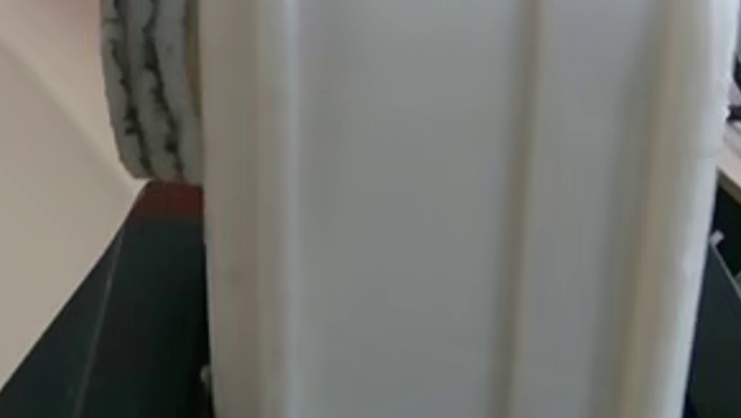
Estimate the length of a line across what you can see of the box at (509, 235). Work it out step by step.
Actual size ≈ 3.0 cm
Edges: (207, 235), (704, 235)
Size in the image = 704 − 207 = 497 px
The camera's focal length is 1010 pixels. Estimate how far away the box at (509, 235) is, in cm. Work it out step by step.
Depth = focal length × actual size / size in the image = 1010 × 3.0 / 497 = 6.1 cm
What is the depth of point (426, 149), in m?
0.059
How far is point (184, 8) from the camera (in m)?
0.067
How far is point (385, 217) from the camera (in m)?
0.059
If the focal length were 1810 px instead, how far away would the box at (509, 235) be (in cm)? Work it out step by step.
Depth = focal length × actual size / size in the image = 1810 × 3.0 / 497 = 10.9 cm
